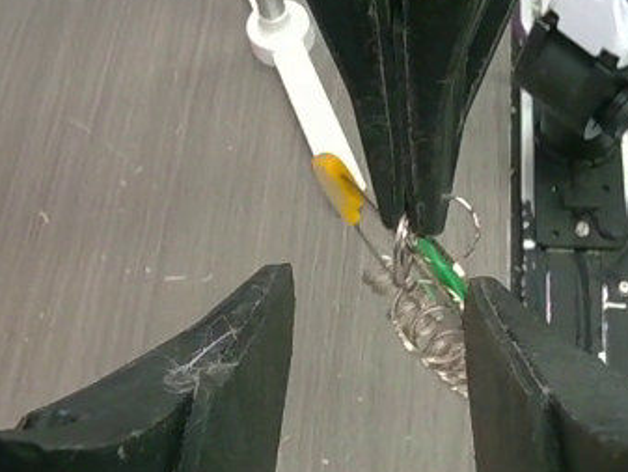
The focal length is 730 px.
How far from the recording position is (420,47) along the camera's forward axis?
130 millimetres

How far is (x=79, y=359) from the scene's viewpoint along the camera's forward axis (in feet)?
1.928

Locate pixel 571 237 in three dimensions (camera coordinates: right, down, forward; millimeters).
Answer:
(197, 1, 543)

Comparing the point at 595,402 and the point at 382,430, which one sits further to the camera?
the point at 382,430

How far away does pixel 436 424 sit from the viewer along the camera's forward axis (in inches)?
20.39

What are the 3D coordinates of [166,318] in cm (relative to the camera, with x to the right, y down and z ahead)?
(-11.3, 6.3, 58.7)

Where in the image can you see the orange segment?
(340, 189)

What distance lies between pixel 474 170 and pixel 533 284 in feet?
0.352

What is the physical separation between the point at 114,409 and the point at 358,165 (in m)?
0.534

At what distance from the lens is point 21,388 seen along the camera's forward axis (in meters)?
0.587

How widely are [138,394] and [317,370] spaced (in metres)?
0.471

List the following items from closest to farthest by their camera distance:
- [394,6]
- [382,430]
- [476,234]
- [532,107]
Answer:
[394,6]
[382,430]
[476,234]
[532,107]

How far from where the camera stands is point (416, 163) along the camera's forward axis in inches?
5.86

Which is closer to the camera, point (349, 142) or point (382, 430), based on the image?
point (382, 430)

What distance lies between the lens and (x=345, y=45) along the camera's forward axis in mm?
134

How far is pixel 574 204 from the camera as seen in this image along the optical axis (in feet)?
1.801

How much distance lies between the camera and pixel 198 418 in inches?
3.10
